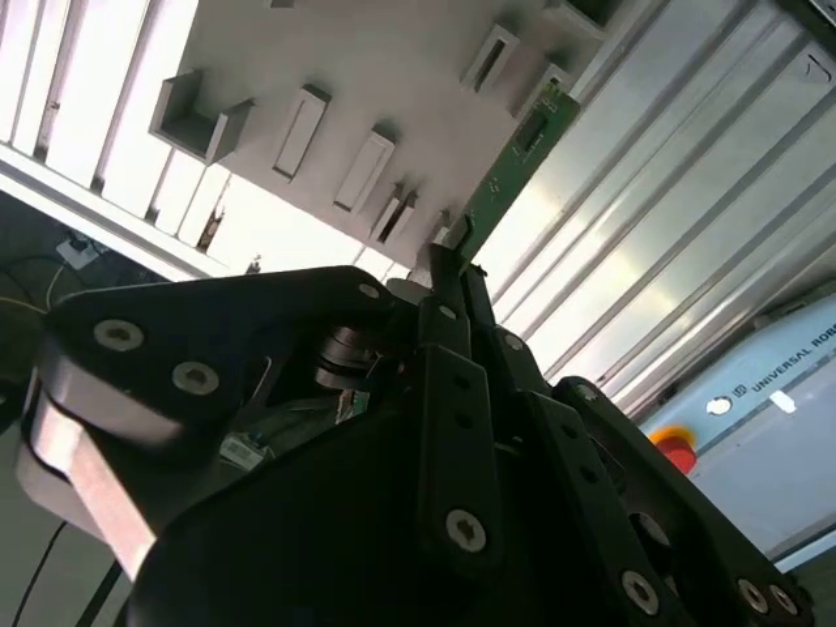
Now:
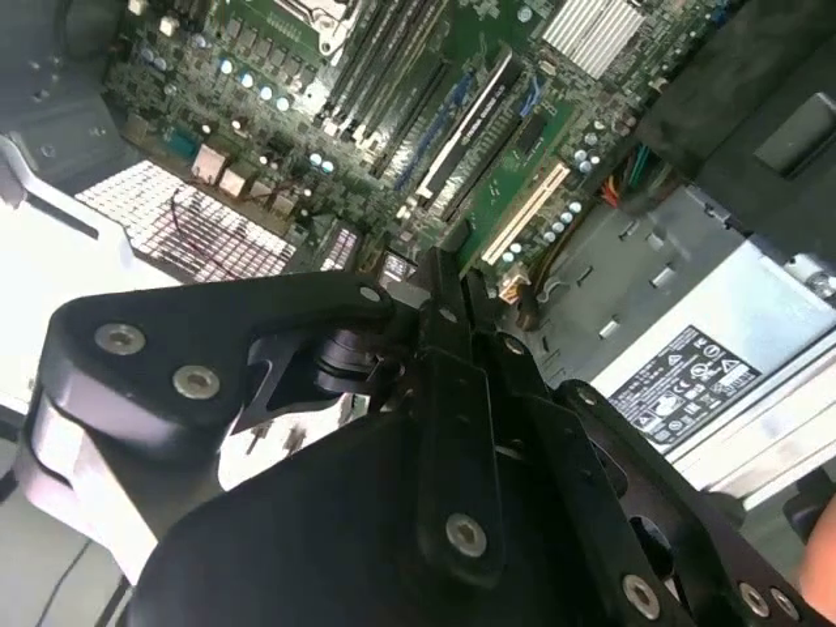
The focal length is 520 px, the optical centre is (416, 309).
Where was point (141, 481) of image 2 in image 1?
on the gripper
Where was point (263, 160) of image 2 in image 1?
out of view
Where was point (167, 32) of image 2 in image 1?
out of view
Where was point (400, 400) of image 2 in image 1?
on the gripper
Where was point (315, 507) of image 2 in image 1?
on the gripper
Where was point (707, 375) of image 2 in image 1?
out of view
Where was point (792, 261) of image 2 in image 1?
out of view
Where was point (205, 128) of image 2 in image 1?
out of view
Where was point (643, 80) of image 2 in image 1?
out of view
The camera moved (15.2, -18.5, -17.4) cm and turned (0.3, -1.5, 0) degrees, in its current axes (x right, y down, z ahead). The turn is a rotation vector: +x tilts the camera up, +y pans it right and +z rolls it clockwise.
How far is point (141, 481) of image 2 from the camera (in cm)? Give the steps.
Match in image 1: it moves with the camera, so can't triangulate
Estimated depth ≈ 6.9 cm
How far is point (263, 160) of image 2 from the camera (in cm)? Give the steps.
Match in image 1: out of view, so can't triangulate
Estimated depth ≈ 35.4 cm
